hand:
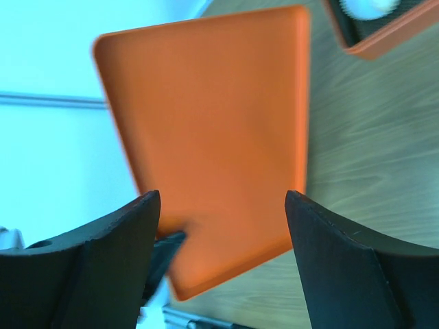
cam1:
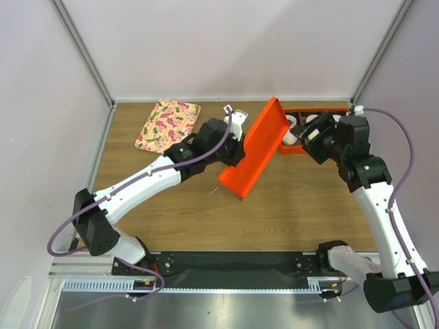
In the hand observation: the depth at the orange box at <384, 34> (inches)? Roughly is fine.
12 inches

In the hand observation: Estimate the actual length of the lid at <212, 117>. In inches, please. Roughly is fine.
12 inches

